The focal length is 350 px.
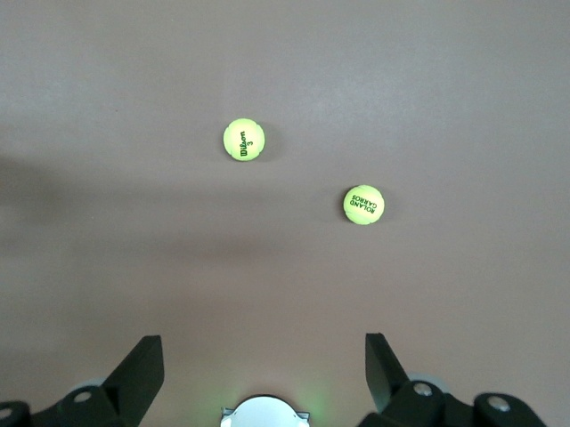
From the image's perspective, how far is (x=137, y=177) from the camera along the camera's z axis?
624mm

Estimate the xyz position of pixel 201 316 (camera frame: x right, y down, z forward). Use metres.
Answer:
(-0.170, 0.202, 0.684)

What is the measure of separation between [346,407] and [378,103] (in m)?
0.62

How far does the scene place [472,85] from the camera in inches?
22.87

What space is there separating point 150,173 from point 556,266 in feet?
2.55

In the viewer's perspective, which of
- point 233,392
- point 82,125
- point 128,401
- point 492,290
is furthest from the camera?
point 233,392

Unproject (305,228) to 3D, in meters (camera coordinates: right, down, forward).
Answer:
(0.033, 0.025, 0.641)

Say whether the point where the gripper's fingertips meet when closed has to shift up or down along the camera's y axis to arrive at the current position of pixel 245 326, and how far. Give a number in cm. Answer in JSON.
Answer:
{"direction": "down", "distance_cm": 16.4}

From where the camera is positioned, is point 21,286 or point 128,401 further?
point 21,286

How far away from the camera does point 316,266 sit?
65.6cm

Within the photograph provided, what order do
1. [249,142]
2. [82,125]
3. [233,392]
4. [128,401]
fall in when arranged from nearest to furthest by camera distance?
[128,401] < [249,142] < [82,125] < [233,392]

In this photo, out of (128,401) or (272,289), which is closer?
(128,401)

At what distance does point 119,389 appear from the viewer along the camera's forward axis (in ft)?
0.37

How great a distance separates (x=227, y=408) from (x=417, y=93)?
2.386 feet

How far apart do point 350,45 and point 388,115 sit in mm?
132

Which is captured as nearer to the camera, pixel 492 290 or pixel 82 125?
pixel 82 125

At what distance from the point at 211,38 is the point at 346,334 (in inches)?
23.53

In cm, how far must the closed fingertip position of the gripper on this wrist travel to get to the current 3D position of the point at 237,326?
55.5

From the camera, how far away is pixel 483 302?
26.24 inches

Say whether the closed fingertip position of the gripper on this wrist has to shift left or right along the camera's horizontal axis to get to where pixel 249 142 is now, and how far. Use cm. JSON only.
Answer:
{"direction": "left", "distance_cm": 4.9}

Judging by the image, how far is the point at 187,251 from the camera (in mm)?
654

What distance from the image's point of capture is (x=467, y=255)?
64.6 cm

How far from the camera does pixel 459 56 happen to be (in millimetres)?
572

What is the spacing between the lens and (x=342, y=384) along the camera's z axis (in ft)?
2.34

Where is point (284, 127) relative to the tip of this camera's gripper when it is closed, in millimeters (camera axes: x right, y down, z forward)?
(6, -212, 438)

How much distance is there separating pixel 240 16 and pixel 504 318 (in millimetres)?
741

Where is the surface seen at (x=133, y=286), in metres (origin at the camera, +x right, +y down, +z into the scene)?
(-0.301, 0.139, 0.672)
